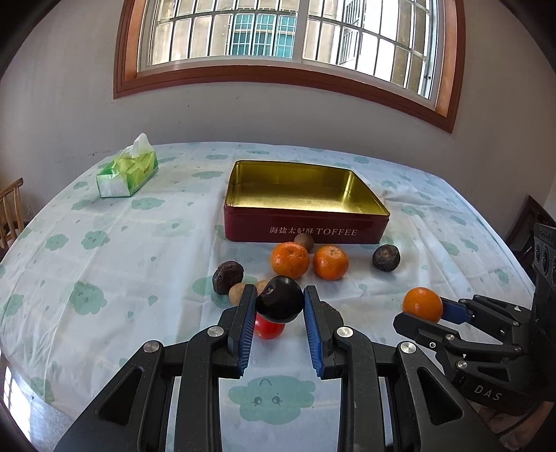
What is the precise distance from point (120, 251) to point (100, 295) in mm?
75

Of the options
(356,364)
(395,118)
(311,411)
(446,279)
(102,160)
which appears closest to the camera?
(356,364)

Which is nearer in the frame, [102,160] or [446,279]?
[446,279]

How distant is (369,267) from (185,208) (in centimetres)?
29.7

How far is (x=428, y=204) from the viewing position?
1.524 ft

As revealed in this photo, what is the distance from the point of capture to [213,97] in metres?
0.646

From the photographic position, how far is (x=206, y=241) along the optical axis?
0.889 feet

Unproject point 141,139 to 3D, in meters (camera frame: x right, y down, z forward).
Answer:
(-0.289, -0.201, 0.348)

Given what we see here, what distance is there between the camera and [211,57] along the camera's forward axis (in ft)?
2.077

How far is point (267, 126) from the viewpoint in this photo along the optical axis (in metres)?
0.729

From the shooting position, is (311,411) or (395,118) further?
(395,118)

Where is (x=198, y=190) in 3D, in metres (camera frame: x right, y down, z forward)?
(-0.154, -0.087, 0.381)

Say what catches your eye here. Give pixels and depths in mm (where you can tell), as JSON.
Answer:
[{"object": "red cherry tomato", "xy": [269, 327]}, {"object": "open red toffee tin", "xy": [307, 228], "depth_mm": 276}, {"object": "green tissue pack", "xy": [127, 170], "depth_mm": 326}, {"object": "dark purple plum", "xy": [280, 298], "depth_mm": 113}]

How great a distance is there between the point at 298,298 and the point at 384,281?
18.0cm

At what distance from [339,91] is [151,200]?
720mm

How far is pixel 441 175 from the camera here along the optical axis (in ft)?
2.752

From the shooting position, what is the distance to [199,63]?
0.599 metres

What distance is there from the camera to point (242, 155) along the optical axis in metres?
0.550
